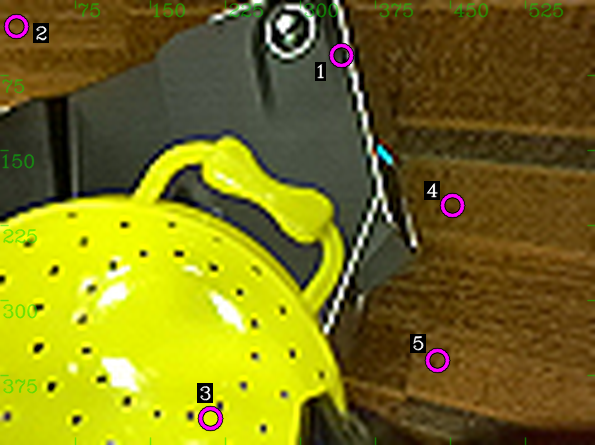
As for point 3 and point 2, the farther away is point 2.
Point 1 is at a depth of 44.8 centimeters.
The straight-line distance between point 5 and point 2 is 108.5 centimeters.
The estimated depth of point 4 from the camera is 69.9 centimeters.
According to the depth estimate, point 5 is 71.5 centimeters from the camera.
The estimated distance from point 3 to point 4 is 62.2 centimeters.
